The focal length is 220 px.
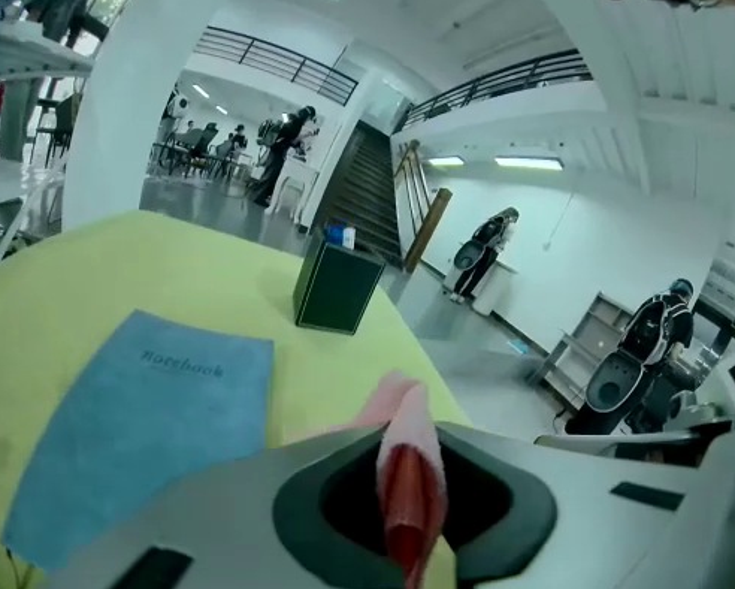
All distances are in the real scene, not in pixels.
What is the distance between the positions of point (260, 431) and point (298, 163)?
328.4 centimetres

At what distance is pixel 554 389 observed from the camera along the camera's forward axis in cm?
186.6

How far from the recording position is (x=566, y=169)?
2.281 meters

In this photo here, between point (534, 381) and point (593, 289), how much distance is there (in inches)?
51.21

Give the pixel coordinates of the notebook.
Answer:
[148,414]

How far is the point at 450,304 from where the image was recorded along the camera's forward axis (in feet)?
8.592

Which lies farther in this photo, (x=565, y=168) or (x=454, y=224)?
(x=454, y=224)

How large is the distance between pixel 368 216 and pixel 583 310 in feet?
10.424

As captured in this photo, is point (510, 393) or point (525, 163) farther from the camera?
point (525, 163)

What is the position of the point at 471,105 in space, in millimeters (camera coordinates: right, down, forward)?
(1493, -3010, 2720)

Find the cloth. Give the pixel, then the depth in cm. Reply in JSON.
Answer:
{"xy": [410, 453], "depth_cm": 7.6}

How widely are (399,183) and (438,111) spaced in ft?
6.228

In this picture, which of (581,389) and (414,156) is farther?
(414,156)

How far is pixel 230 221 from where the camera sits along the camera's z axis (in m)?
2.045

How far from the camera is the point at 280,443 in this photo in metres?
0.147

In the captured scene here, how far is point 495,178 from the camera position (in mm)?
3443

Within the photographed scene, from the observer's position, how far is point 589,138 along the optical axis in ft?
5.013

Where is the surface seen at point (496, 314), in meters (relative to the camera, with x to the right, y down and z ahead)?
(1.851, 0.282, 2.901)

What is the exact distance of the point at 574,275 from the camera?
204.1 centimetres
